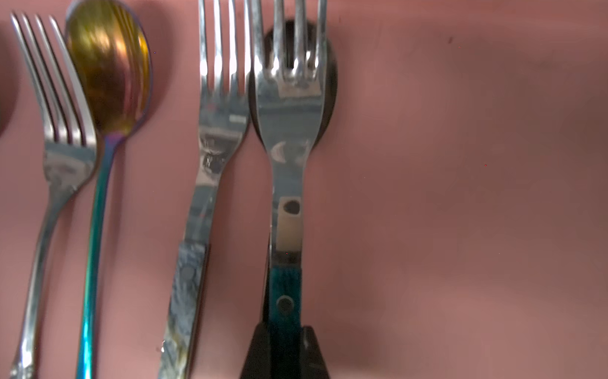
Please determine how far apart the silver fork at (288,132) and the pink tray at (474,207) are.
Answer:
About 8.7 centimetres.
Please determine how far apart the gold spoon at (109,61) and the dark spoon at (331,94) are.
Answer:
About 9.6 centimetres.
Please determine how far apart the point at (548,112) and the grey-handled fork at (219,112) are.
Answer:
About 14.7 centimetres.
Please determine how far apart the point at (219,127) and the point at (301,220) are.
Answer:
About 5.6 centimetres.
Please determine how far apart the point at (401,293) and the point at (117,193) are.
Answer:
About 13.4 centimetres.
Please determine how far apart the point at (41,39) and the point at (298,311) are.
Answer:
About 16.3 centimetres.
